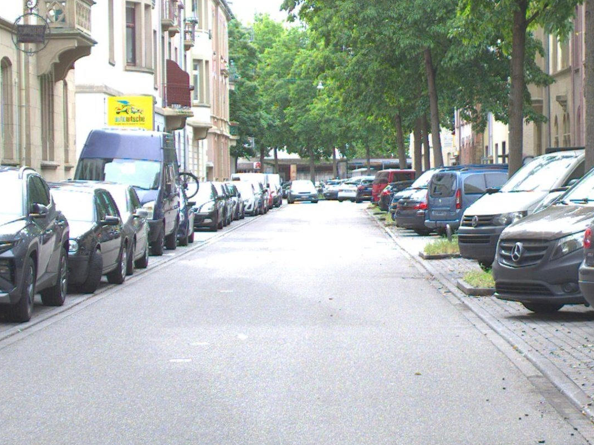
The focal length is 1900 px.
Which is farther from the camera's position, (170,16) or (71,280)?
(170,16)

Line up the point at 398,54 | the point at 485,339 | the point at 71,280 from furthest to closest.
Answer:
the point at 398,54, the point at 71,280, the point at 485,339

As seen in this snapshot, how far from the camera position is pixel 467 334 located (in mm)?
18516

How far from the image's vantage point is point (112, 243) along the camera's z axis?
998 inches

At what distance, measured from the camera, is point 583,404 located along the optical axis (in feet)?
42.7

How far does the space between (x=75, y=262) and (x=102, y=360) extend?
22.8ft

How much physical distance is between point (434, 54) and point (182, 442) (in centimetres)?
6293

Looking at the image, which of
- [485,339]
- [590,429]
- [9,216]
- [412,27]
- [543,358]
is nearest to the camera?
[590,429]

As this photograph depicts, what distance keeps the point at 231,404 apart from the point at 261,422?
1.04 meters

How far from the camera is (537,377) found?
48.1 feet

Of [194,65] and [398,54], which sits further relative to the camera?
[194,65]

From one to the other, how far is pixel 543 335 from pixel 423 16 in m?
44.9

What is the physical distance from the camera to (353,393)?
1345 cm

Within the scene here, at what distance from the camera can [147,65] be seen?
61284mm

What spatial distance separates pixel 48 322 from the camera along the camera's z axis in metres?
20.0

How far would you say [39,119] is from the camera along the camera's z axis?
132 ft

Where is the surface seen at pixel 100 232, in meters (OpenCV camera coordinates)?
(-2.63, 0.13, 25.52)

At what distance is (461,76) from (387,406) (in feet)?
185

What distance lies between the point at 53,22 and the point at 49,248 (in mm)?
21844

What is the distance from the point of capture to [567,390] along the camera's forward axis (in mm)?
13722

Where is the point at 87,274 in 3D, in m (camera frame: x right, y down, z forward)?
(-2.75, 0.69, 25.08)

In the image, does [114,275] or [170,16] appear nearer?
[114,275]

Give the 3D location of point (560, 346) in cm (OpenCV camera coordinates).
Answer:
(237, 112, 1705)
